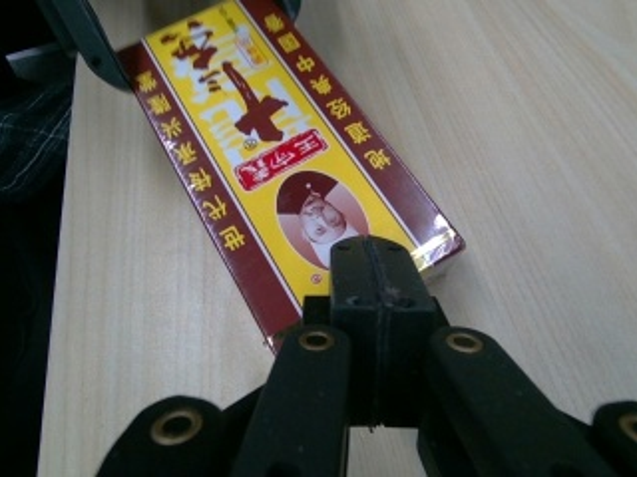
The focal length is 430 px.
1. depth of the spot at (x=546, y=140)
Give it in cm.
16 cm
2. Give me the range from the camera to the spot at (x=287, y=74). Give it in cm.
14 cm
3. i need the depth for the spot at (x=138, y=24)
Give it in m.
0.22 m
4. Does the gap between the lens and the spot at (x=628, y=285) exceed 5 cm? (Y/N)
Y
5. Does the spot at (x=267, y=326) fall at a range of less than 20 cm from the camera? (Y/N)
Y
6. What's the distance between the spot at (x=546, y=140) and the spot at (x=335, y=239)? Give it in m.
0.10 m
